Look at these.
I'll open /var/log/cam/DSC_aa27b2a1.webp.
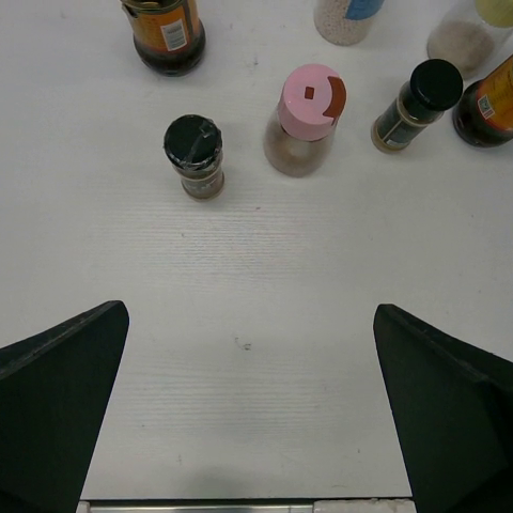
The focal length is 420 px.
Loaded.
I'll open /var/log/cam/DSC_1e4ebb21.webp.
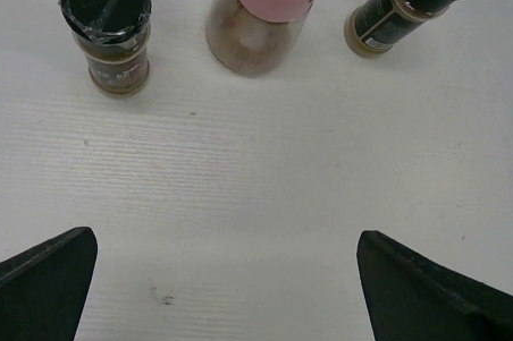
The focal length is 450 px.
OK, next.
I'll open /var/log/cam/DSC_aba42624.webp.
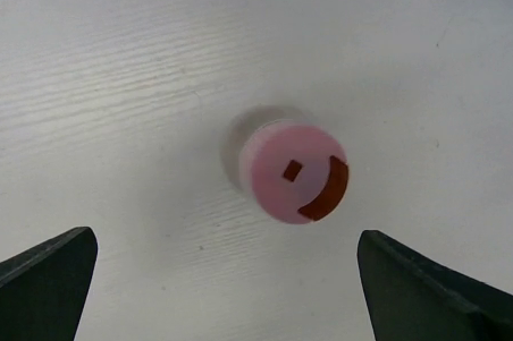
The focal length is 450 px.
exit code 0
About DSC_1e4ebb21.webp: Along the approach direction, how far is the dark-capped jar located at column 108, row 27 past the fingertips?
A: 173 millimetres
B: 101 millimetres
B
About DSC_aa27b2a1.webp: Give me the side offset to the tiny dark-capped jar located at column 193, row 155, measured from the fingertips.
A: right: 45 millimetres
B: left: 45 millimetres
B
